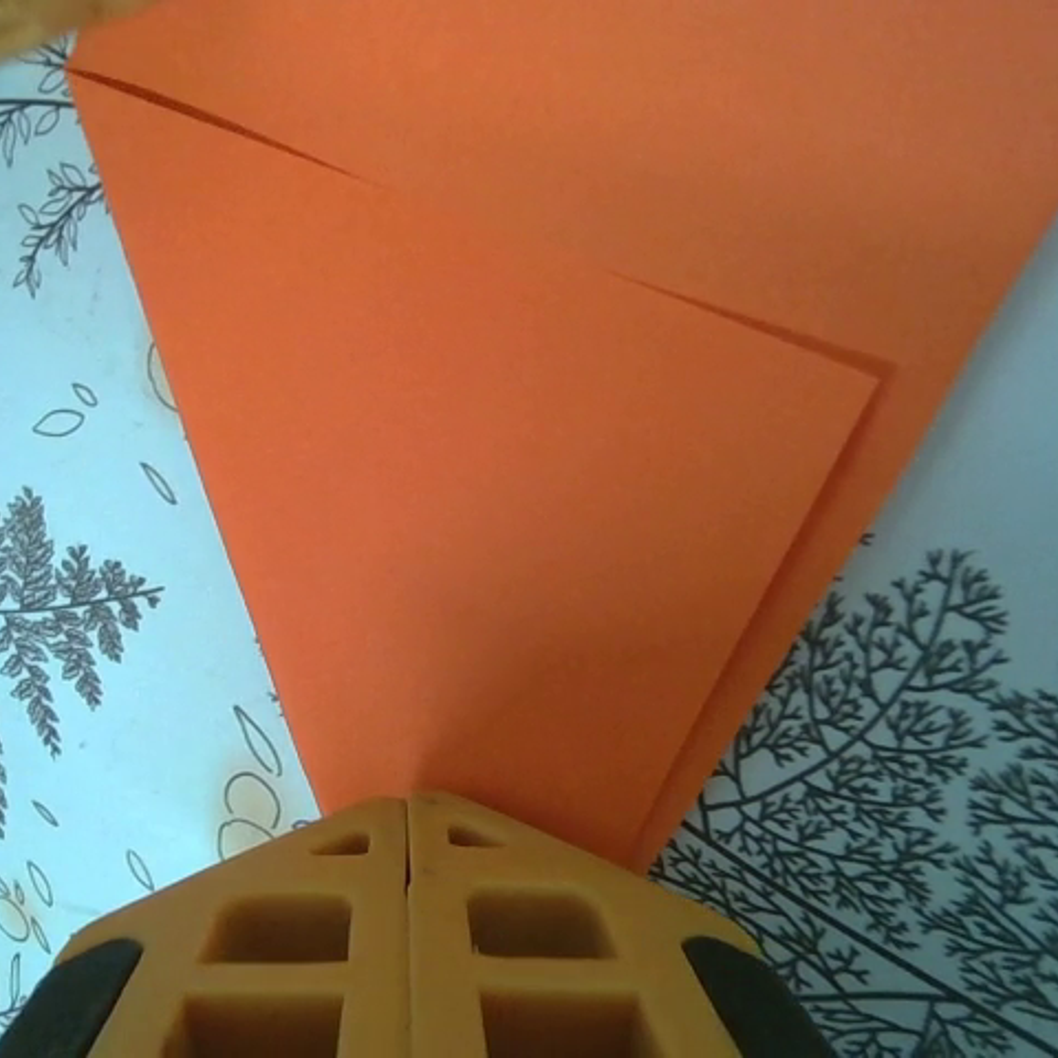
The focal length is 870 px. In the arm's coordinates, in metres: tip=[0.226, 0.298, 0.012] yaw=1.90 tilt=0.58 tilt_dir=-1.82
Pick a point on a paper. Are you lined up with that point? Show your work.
Paper: pixel (514, 483)
Where the gripper would land: (418, 837)
Error right in the image ≈ 0.011 m
Error up in the image ≈ 0.039 m
Image right, in the arm's axes = (cos(yaw), sin(yaw)) = (cos(1.90), sin(1.90)) = (-0.323, 0.946)
Image up, in the arm's axes = (-sin(yaw), cos(yaw)) = (-0.946, -0.323)
Move = error right · image right + error up · image up = 0.011 · (-0.323, 0.946) + 0.039 · (-0.946, -0.323) = (-0.040, -0.002) m
Goal = tip + move = (0.226, 0.298) + (-0.040, -0.002) = (0.186, 0.296) m
Distance to move = √((-0.040)² + (-0.002)²) = 0.040 m
Lined up (within 0.02 m)? 0.040 ≥ 0.02, so no
